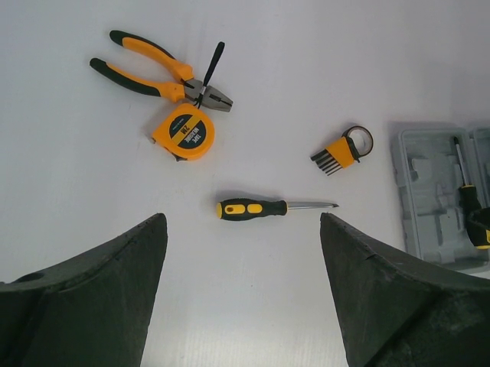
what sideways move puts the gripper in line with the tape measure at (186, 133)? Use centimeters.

left by 6.4

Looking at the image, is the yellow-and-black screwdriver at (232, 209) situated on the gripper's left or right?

left

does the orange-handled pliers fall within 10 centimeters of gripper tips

No.

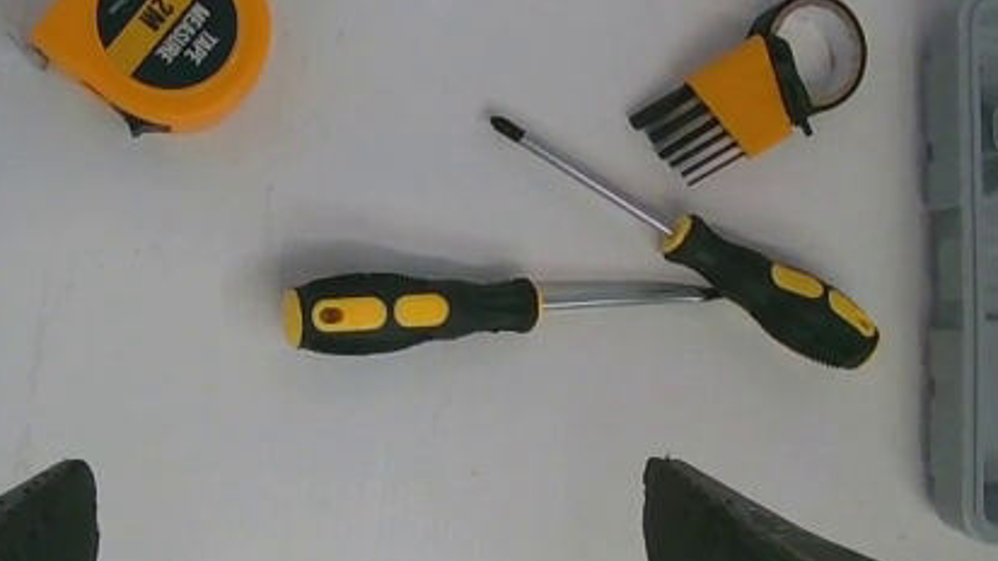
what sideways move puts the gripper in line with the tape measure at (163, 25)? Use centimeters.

left by 6.1

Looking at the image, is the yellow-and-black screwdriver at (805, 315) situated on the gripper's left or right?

right

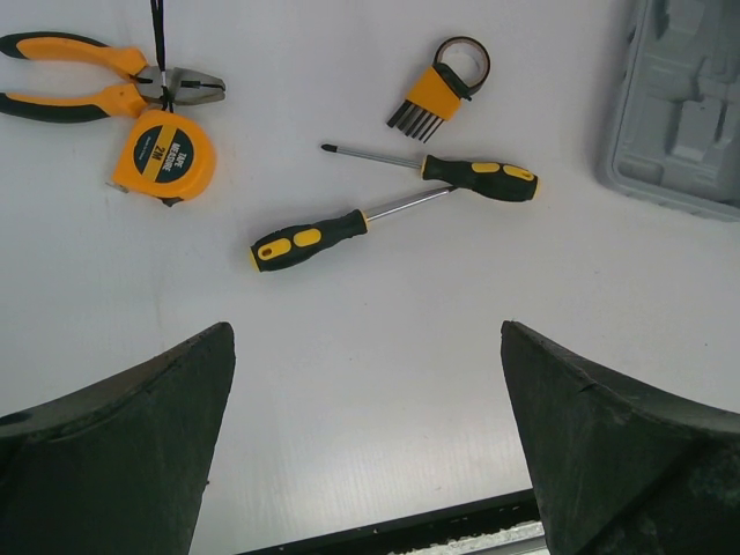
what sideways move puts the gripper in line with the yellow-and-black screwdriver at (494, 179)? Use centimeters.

right by 8.7

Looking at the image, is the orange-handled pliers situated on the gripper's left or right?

left

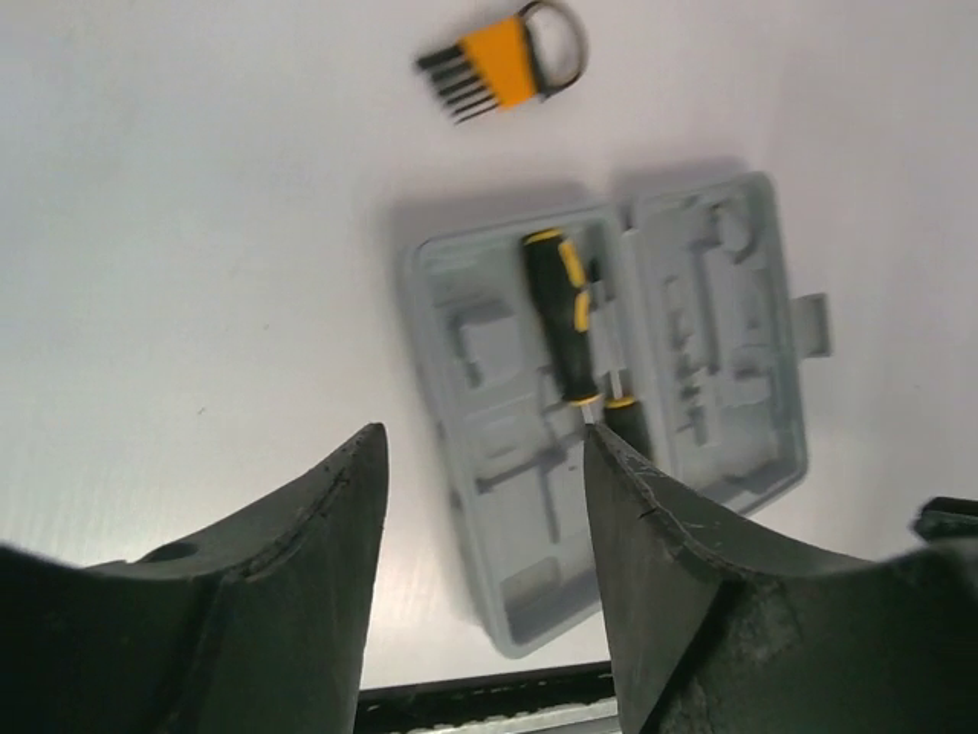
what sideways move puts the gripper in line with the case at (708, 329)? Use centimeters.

right by 13.0

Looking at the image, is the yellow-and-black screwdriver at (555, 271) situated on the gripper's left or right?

right

